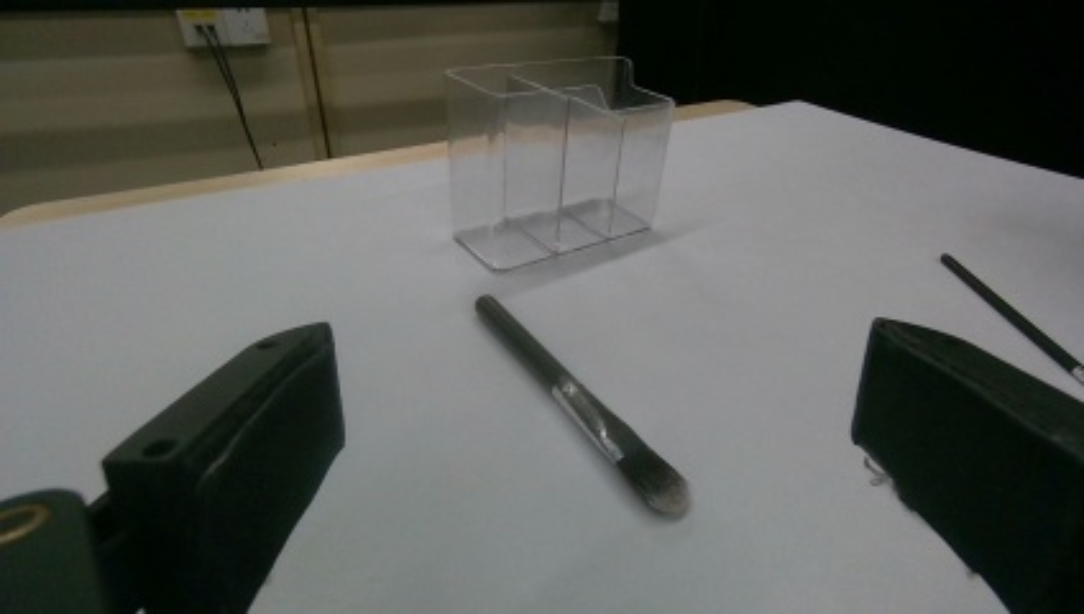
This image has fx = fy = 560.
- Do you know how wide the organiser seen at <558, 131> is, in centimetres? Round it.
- 13 centimetres.
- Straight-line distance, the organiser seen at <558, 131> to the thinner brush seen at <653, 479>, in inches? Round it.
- 7 inches.
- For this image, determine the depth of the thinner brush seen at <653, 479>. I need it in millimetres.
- 196 millimetres.
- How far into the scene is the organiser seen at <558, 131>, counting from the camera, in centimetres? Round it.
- 29 centimetres.
